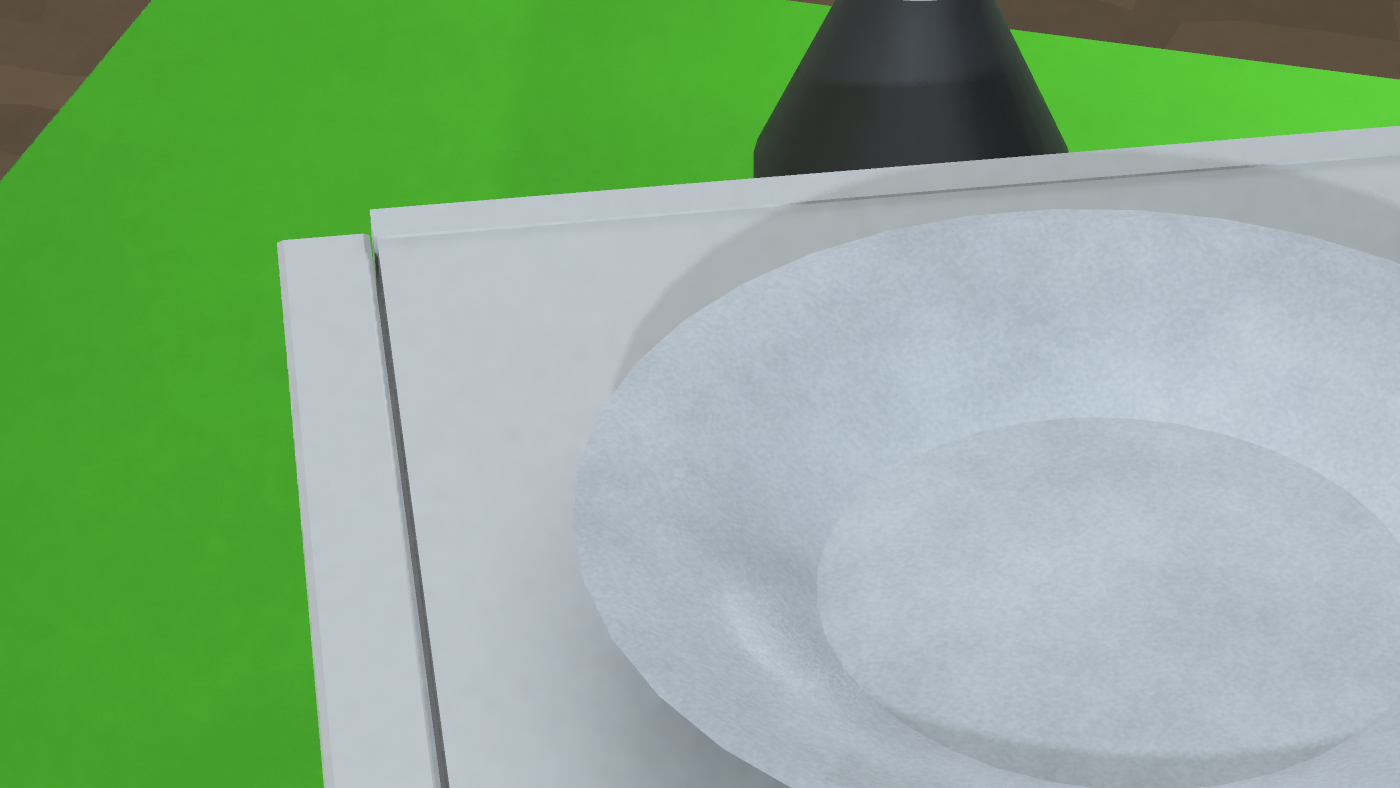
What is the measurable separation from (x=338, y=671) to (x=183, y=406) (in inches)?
14.66

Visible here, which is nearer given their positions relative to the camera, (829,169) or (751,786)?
(751,786)

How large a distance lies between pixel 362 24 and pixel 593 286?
450mm

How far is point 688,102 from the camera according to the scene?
3.103ft

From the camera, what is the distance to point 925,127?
0.66 m

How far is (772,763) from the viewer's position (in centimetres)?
42.8

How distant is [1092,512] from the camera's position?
1.613 ft

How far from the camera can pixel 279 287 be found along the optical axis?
0.88 m

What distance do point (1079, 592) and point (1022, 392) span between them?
43mm

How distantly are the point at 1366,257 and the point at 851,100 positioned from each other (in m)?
0.16

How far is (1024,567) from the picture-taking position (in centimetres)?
48.2

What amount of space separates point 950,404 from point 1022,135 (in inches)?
6.51

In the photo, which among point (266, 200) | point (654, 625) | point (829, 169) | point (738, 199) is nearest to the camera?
point (654, 625)

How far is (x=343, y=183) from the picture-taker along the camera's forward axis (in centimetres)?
91.4

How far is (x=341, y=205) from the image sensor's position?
906 mm

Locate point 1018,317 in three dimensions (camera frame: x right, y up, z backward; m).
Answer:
(0.045, 0.011, -0.516)

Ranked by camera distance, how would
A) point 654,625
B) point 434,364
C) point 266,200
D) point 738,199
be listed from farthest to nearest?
point 266,200 → point 738,199 → point 434,364 → point 654,625

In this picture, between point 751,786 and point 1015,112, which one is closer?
point 751,786

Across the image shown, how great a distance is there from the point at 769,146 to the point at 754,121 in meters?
0.26

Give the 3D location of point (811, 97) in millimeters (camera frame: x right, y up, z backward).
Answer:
(20, 54, -665)

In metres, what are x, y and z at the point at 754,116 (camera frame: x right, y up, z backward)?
(0.014, 0.071, -0.940)

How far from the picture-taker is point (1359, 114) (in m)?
0.94
